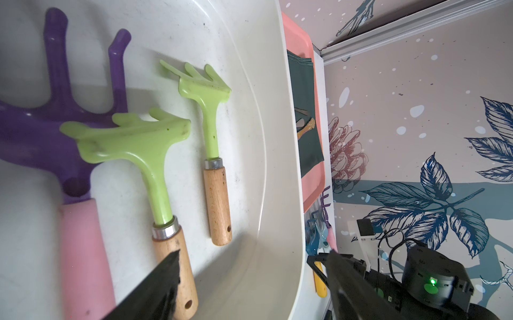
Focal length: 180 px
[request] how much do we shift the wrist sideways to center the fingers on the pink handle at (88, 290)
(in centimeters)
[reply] Left: 9.8 cm
